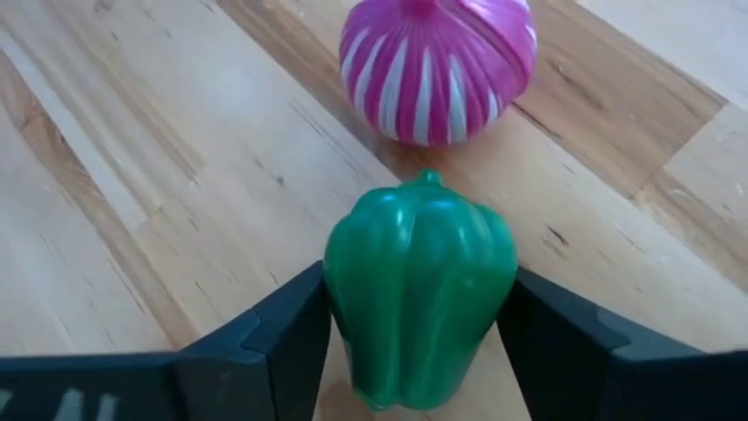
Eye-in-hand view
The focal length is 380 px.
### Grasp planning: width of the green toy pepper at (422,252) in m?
0.041 m

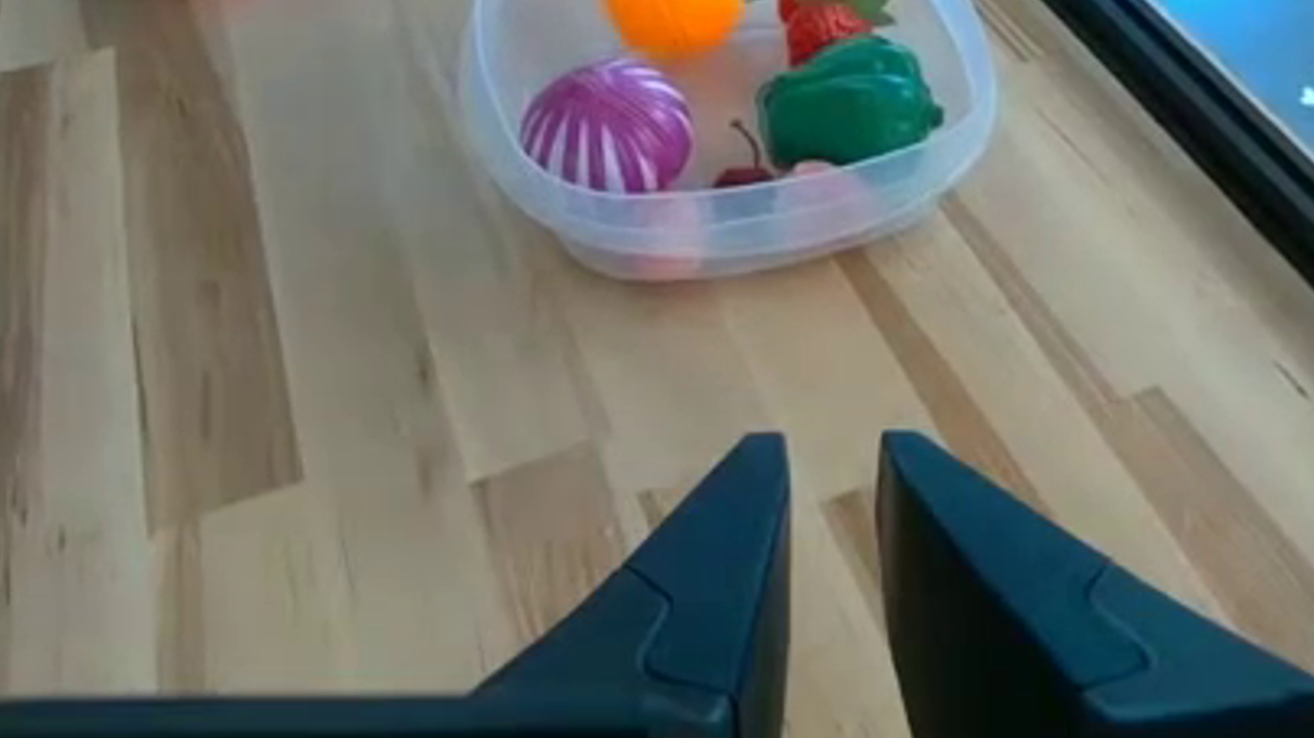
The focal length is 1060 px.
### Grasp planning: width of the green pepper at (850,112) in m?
0.056 m

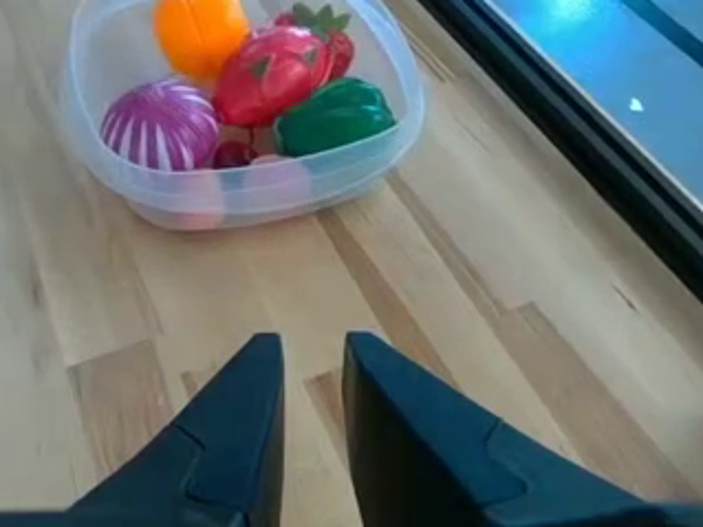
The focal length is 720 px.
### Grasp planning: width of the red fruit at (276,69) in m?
0.039 m

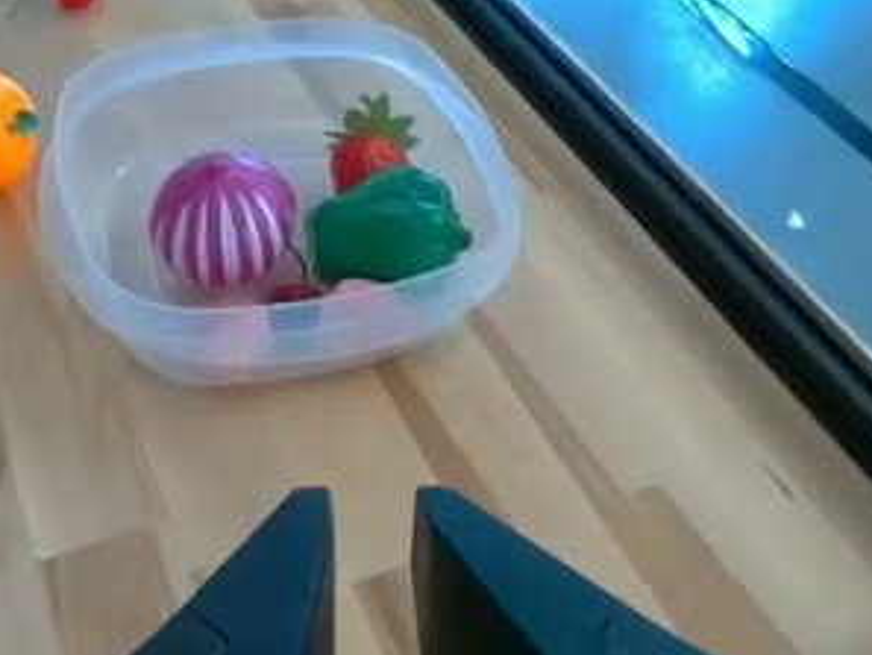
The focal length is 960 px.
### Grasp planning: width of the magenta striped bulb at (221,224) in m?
0.053 m

